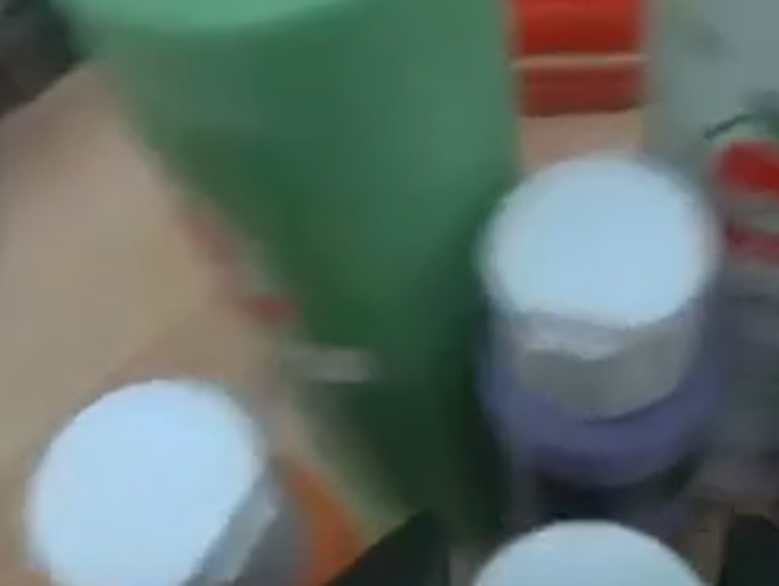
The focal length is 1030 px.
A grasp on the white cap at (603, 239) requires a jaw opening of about 1.0 in.
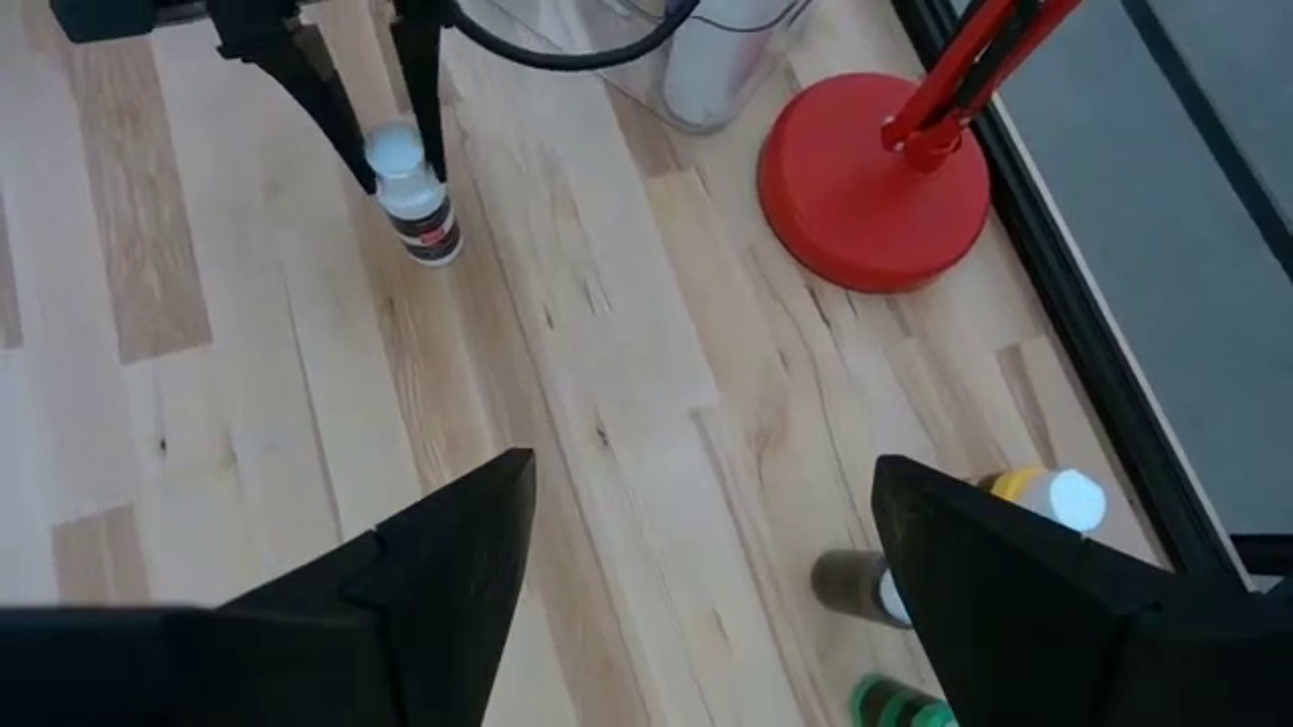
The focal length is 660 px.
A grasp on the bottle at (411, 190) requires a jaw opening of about 1.2 in.
